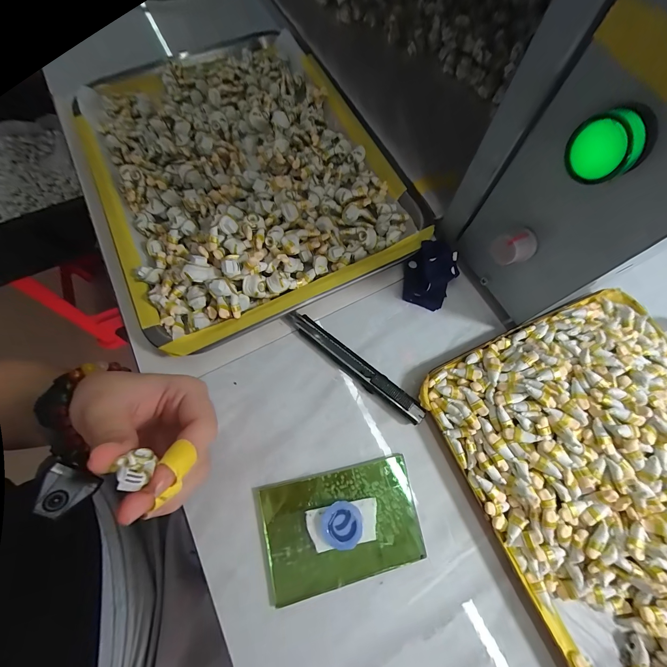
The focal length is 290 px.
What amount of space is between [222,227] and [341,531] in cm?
23.5

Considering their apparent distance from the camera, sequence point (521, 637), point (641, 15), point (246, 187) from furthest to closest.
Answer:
1. point (246, 187)
2. point (521, 637)
3. point (641, 15)

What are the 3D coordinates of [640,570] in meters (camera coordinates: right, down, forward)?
(0.184, 0.142, 0.176)

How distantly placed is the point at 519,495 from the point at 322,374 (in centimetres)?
15.3

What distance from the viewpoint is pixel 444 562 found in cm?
19.5

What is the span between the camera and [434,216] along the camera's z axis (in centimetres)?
26.5

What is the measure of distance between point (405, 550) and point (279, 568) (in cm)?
8.3

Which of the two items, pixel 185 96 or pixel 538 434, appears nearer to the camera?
pixel 538 434

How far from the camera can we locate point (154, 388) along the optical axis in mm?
187

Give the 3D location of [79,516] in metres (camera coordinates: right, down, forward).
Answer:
(-0.252, 0.181, 0.292)

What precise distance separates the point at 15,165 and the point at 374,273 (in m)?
0.84

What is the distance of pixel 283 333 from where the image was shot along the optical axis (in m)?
0.25

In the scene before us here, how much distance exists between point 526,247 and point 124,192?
0.34 m

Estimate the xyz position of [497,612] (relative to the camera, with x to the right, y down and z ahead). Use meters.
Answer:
(0.104, 0.176, 0.186)

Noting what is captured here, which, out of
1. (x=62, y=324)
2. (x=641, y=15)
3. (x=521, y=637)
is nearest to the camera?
(x=641, y=15)

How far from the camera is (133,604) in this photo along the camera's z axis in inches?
11.05

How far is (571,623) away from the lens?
182mm

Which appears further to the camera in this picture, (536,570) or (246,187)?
(246,187)

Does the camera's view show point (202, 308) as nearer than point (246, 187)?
Yes

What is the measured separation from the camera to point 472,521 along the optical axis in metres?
0.20

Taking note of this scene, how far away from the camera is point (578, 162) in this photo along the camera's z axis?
14.0 centimetres

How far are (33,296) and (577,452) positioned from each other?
3.584 feet

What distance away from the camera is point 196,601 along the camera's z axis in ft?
0.98
